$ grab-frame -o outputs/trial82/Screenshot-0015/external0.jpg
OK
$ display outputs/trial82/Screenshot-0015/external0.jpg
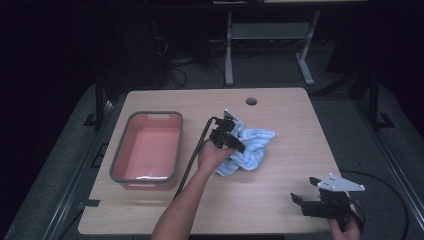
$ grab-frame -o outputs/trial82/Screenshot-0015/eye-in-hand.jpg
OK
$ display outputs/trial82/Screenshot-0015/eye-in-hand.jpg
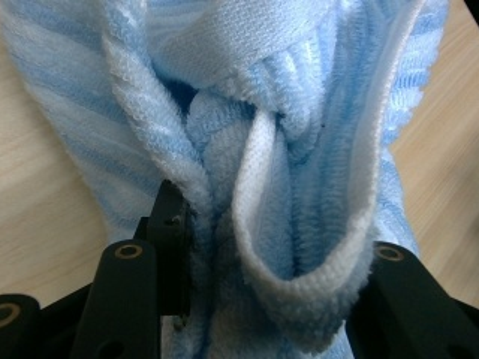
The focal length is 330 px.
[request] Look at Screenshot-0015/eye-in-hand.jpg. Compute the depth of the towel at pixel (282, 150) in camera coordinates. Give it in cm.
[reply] around 9 centimeters
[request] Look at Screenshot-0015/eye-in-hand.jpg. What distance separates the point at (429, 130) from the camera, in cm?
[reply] around 26 centimeters
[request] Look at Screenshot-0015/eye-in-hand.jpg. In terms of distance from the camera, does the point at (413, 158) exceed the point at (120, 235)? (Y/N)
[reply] Y
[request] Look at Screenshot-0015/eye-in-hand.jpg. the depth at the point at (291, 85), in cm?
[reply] around 8 centimeters
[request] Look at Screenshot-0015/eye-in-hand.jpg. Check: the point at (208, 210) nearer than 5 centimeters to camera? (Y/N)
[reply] N
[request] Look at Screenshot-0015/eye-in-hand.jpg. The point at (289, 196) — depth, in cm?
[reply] around 8 centimeters
